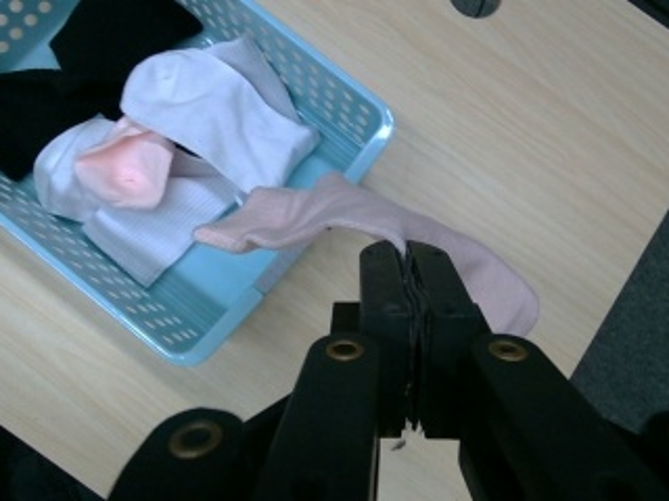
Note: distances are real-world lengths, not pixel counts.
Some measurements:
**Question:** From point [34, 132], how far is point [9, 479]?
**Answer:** It's about 29.6 cm.

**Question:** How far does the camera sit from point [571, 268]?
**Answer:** Roughly 37.1 cm.

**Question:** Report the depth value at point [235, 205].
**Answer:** Roughly 36.2 cm from the viewpoint.

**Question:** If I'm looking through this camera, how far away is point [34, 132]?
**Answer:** Around 36.5 cm.

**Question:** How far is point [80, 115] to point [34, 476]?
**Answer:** approx 31.1 cm

